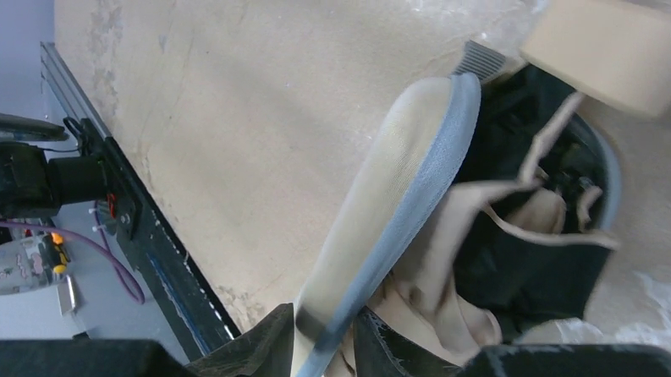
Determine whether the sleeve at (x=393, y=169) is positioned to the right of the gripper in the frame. yes
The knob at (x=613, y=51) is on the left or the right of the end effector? right
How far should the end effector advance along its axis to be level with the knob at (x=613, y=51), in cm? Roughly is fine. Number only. 2
